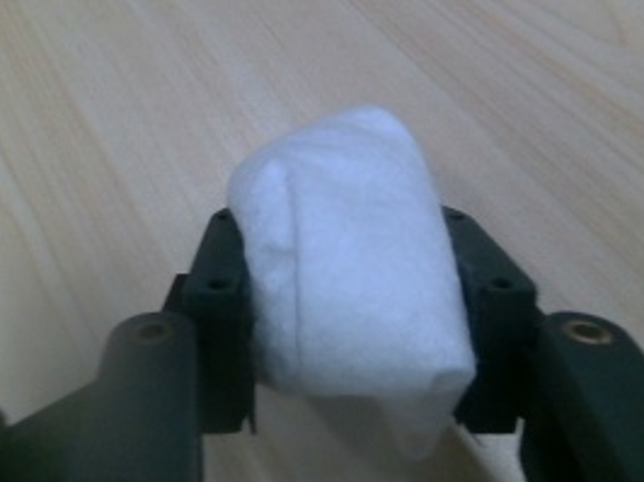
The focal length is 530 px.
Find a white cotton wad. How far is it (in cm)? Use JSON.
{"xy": [335, 204], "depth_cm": 8.2}
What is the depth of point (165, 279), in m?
0.121
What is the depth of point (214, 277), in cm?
7.5
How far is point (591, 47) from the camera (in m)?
0.140
